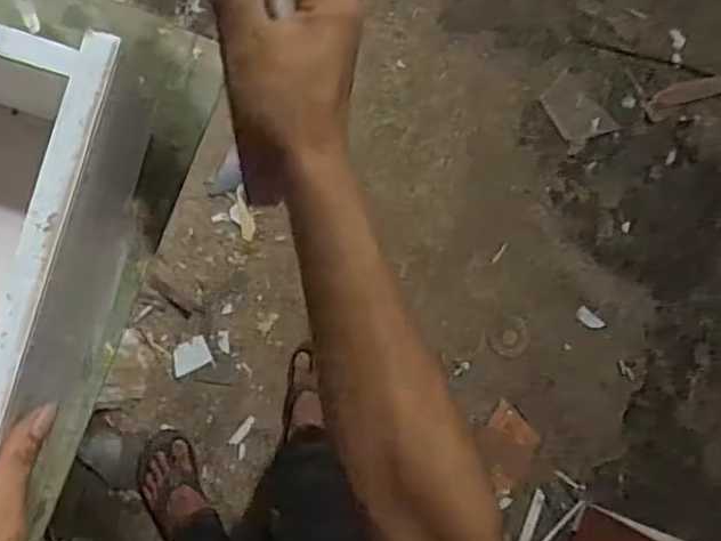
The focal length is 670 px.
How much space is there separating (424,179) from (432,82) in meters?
0.199

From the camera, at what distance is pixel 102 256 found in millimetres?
480

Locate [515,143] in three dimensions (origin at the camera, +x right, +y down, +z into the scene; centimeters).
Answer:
(33.9, -28.2, 150.9)

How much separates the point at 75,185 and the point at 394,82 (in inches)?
44.32

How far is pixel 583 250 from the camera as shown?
4.749 feet

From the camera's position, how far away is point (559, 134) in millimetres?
1414

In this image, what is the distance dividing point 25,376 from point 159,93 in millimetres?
228

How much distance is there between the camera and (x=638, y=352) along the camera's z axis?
4.876 ft

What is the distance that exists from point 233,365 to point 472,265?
57.2 centimetres

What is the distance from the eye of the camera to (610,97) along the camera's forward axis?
1.491m

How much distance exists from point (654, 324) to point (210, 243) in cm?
94.3

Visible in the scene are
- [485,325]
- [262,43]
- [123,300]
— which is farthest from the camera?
[485,325]

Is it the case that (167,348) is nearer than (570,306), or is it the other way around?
(167,348)

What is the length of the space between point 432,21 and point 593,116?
40.1 centimetres

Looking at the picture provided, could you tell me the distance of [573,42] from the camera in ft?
4.749

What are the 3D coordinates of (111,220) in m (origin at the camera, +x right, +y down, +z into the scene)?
(-0.185, -0.037, 0.484)

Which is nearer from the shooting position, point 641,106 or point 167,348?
point 167,348

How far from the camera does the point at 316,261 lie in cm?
35.4

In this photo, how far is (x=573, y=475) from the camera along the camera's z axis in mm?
1466

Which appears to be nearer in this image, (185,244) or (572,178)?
(185,244)

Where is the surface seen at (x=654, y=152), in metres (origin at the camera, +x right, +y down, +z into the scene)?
(0.634, -0.257, 1.504)

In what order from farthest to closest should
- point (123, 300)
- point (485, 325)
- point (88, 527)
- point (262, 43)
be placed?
1. point (485, 325)
2. point (88, 527)
3. point (123, 300)
4. point (262, 43)

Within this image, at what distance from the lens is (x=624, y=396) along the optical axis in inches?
58.81
